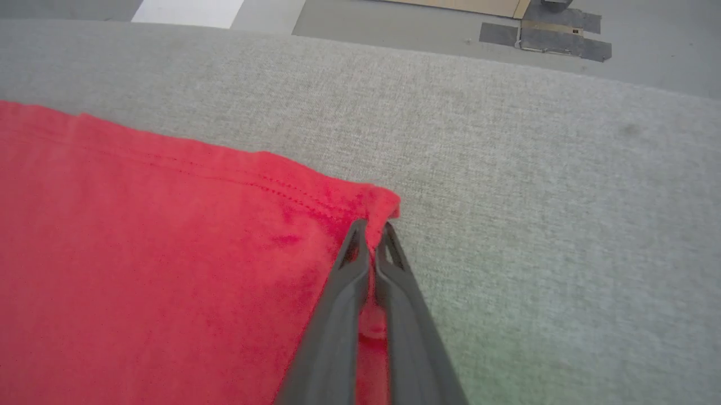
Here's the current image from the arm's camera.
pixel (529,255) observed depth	4.4 inches
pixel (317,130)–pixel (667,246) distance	6.3 inches
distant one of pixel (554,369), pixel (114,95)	pixel (114,95)
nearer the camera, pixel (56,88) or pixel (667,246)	pixel (667,246)
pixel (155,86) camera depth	6.4 inches
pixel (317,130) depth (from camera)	5.5 inches
